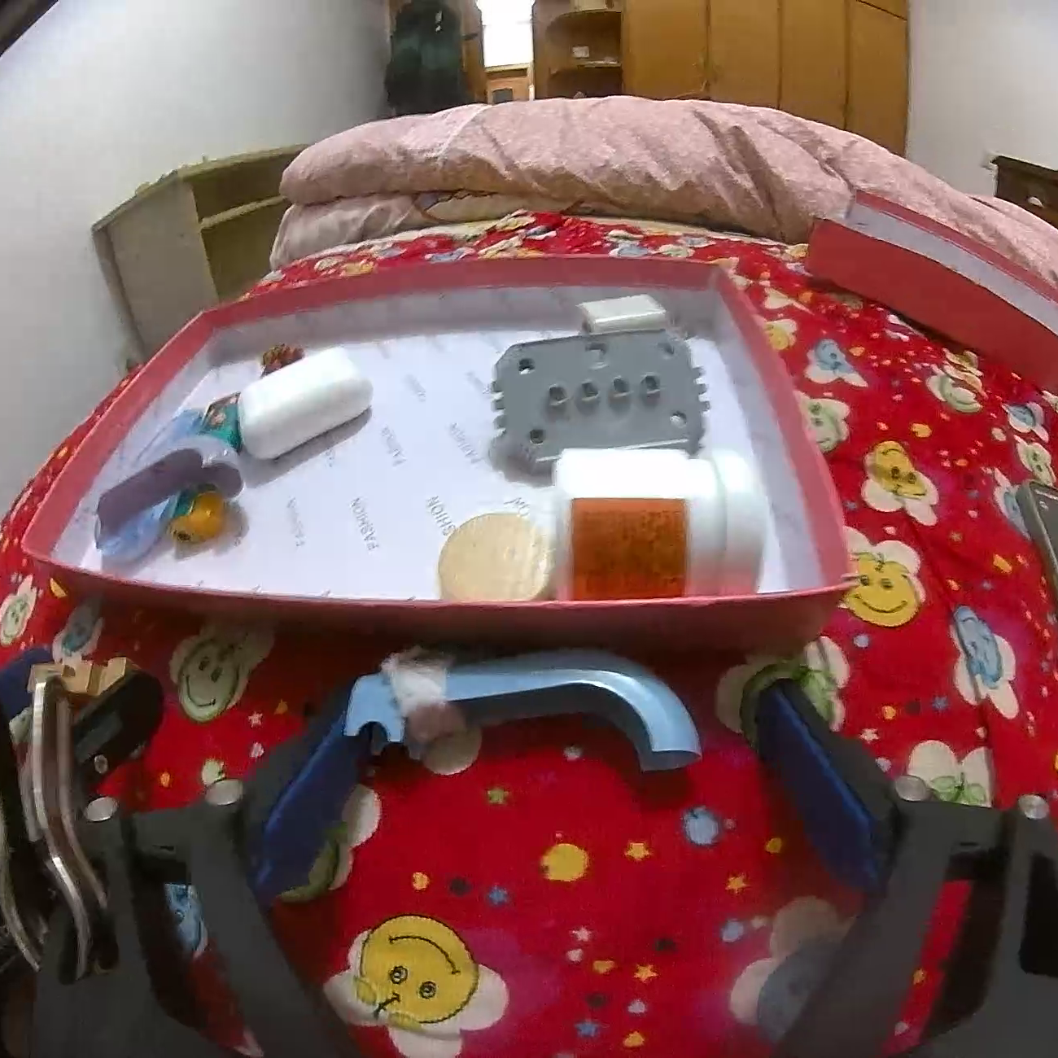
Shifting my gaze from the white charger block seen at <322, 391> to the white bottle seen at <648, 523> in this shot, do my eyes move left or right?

Right.

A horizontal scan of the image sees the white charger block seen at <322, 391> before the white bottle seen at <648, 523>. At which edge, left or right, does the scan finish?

Right.

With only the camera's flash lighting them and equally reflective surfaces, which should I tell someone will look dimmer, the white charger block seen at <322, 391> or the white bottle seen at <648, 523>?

The white charger block.

